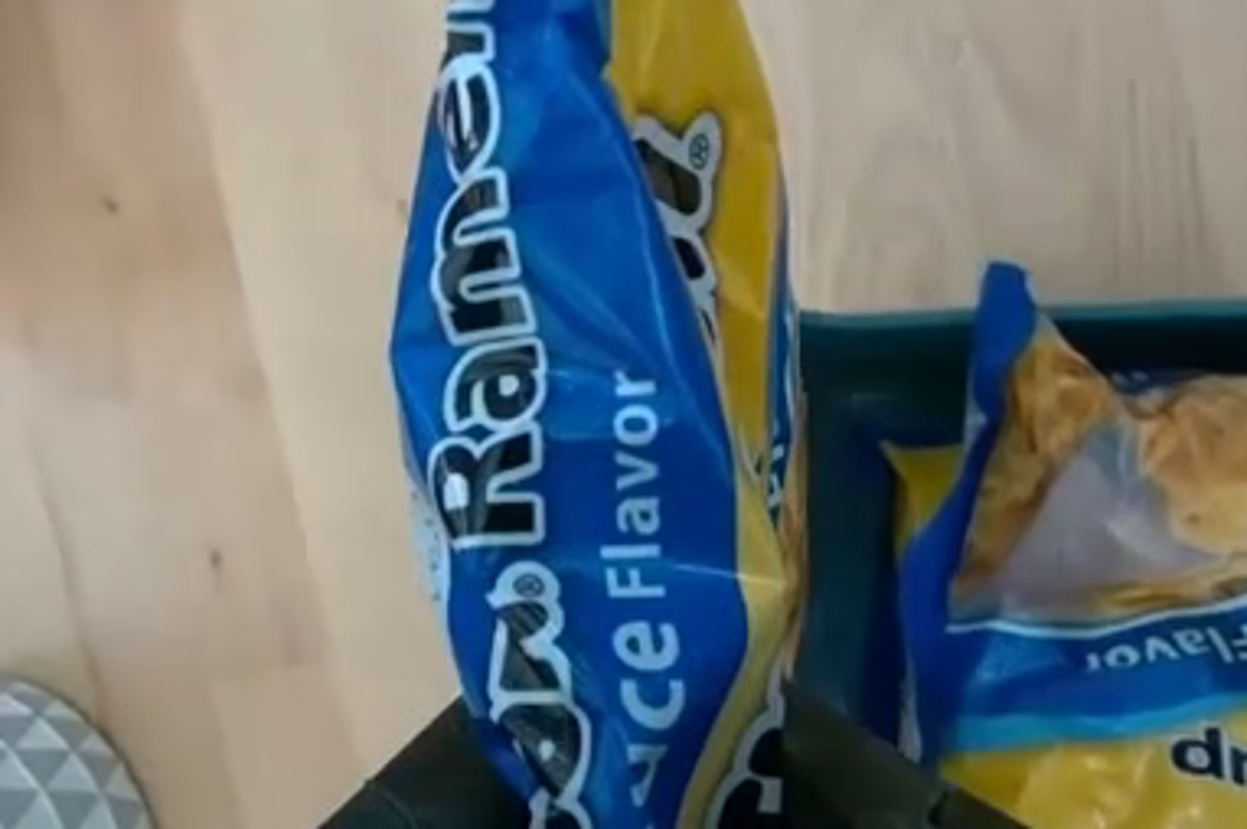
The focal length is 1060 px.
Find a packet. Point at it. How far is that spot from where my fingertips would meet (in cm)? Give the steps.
Where the fingertips would meet: pixel (645, 705), depth: about 11.0 cm
Packet: pixel (592, 318), depth: about 7.4 cm
Forward = object depth - fingertip depth = 7.4 - 11.0 = -3.6 cm
Right of the fingertips: about -0.7 cm
Down from the fingertips: about -3.3 cm
Straight-line distance = sqrt(forward^2 + right^2 + down^2) = sqrt((-3.6)^2 + (-0.7)^2 + (-3.3)^2) = 4.9 cm
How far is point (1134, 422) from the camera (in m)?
0.152
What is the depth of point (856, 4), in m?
0.236
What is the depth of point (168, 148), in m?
0.308
